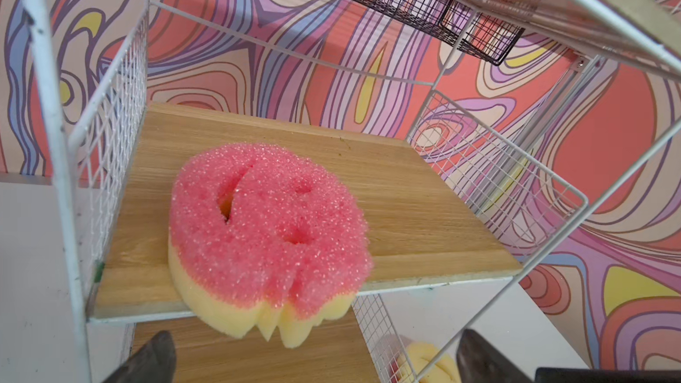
Looking at this photo, what's the depth of the pink smiley sponge, in inches? Format: JSON -> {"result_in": 5.2}
Should the TCP slide left or right to align with the pink smiley sponge? Format: JSON -> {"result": "left"}
How far should the fingers shift up or down, in the wrist frame, to be in line with the pink smiley sponge, in inches? Format: JSON Use signs: + is down. -> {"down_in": -0.3}
